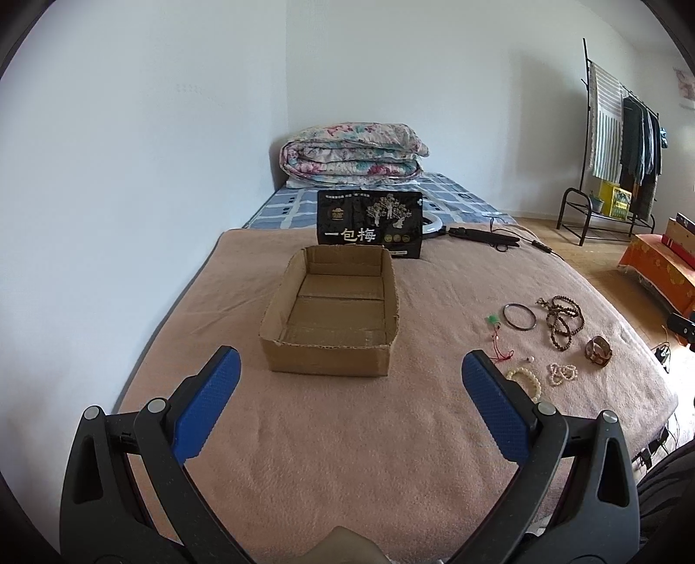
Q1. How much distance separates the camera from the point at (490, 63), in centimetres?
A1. The camera is 128.4 centimetres from the point at (490, 63).

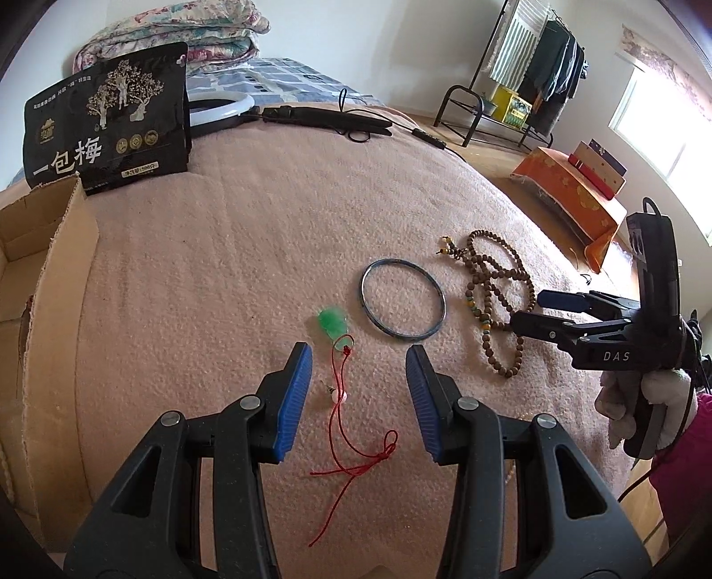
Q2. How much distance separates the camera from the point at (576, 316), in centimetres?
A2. The camera is 25.1 centimetres from the point at (576, 316).

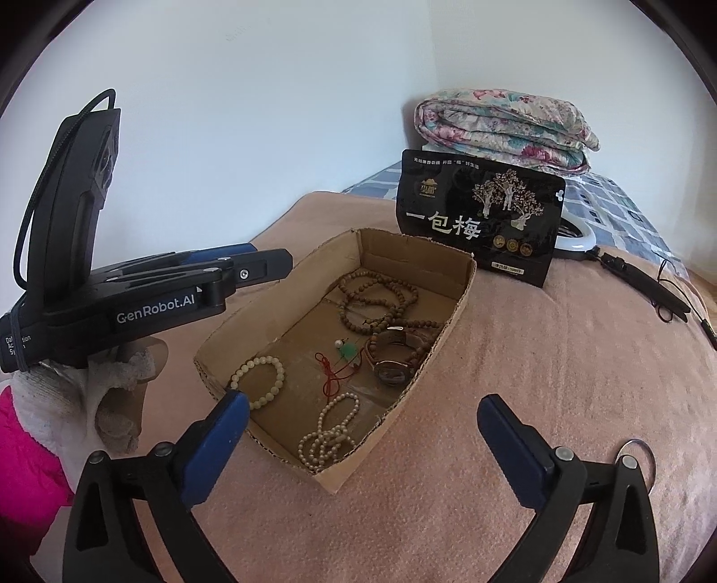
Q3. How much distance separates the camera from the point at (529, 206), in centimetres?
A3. The camera is 28.9 centimetres from the point at (529, 206).

